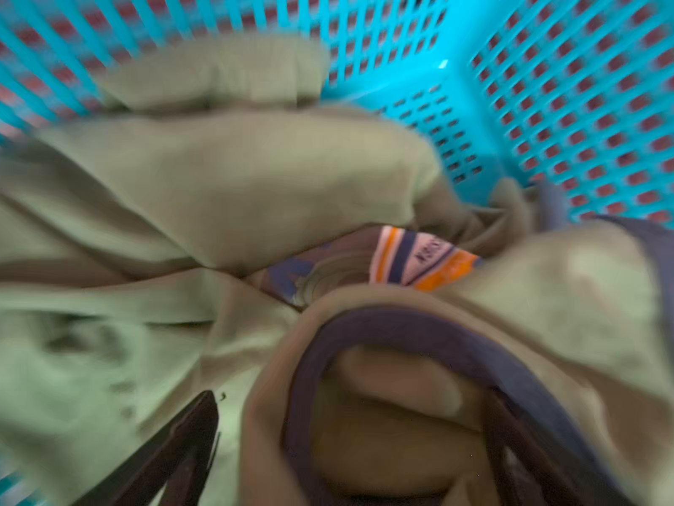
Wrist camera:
**Question:** depth of point [157, 289]
Use cm. Roughly is fine. Answer in JSON.
**Answer:** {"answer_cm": 12}

**Question:** depth of point [79, 101]
Use cm. Roughly is fine. Answer in JSON.
**Answer:** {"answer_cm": 12}

**Question:** depth of point [278, 219]
Use cm. Roughly is fine. Answer in JSON.
**Answer:** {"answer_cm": 12}

